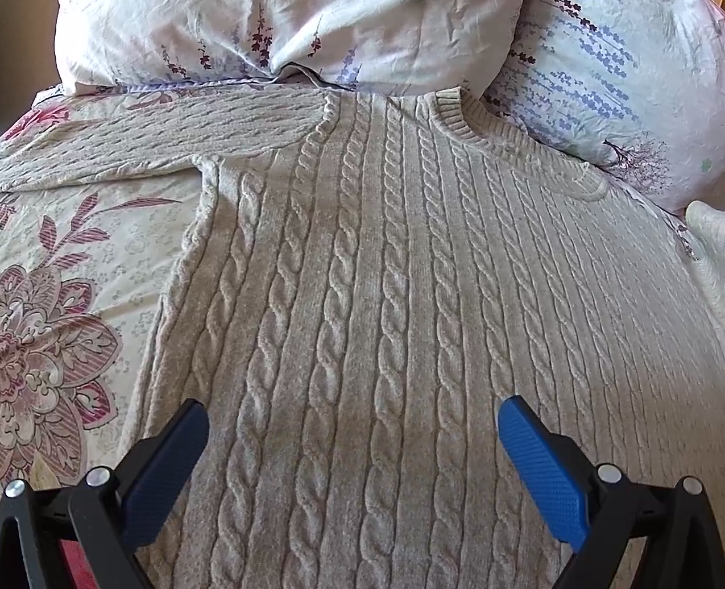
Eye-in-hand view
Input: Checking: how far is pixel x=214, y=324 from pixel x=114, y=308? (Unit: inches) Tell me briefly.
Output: Best guess: 2.2 inches.
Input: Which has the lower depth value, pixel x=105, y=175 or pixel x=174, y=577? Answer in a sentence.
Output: Pretty sure it's pixel x=174, y=577.
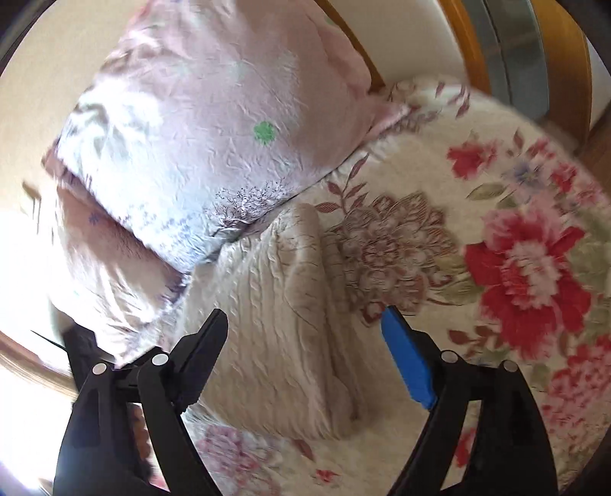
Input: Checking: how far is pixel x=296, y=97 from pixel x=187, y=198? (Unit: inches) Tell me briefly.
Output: Best guess: 6.8 inches.
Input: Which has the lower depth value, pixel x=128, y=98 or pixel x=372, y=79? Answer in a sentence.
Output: Pretty sure it's pixel x=128, y=98.
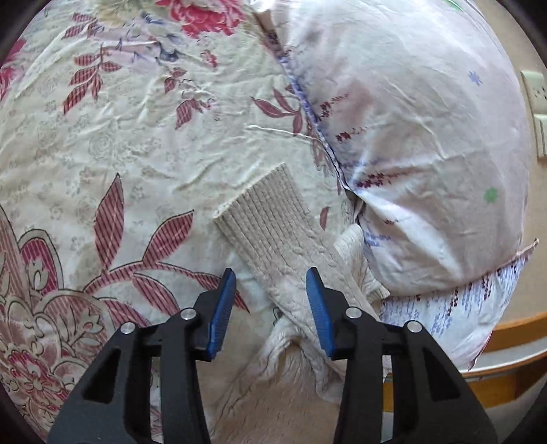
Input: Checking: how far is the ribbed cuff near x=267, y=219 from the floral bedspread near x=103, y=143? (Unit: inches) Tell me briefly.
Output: Best guess: 4.4 inches.
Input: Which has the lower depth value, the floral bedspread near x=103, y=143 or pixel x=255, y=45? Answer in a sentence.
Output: Pretty sure it's the floral bedspread near x=103, y=143.
